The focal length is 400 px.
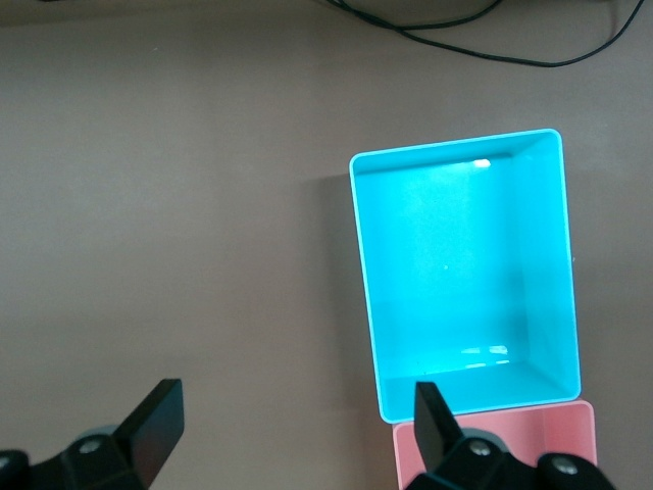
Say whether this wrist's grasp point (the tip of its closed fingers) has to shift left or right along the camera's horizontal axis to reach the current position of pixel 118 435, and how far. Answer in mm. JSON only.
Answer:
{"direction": "left", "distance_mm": 51}

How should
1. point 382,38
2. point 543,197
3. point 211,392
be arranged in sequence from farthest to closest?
point 211,392 > point 382,38 > point 543,197

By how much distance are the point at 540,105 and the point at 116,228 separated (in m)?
0.611

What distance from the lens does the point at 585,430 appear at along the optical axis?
1.579ft

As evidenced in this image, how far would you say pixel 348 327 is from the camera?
0.560 metres

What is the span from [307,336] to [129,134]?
375 mm

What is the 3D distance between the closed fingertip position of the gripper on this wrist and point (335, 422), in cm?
45.1

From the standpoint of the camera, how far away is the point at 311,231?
55.1cm

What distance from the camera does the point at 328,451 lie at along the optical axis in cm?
57.3

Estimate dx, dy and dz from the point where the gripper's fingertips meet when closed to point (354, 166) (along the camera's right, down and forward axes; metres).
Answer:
(0.042, -0.157, 0.316)

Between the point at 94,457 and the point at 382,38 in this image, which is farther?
the point at 382,38

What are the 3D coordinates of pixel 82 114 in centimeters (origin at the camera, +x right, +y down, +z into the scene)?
(-34.1, -18.2, 54.0)

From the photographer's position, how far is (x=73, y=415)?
22.40 inches

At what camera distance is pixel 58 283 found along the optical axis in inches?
21.89

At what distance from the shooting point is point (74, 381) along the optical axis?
0.566 metres

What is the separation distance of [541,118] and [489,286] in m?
0.242

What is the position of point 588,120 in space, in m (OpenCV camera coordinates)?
(0.357, -0.173, 0.539)

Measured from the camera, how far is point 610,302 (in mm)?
556

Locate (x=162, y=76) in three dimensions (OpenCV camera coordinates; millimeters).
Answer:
(-227, -233, 536)

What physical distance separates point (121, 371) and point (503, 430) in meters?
0.556

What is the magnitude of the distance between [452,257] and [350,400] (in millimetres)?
251

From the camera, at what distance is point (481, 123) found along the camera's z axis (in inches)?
21.25

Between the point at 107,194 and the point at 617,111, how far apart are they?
71.5 cm

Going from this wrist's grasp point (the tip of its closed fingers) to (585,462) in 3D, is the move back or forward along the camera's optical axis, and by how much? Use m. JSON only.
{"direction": "back", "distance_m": 0.067}

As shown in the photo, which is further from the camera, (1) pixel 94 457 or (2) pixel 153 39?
(2) pixel 153 39

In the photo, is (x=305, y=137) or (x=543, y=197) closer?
(x=543, y=197)

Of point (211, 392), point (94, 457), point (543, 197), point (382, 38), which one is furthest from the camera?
point (211, 392)
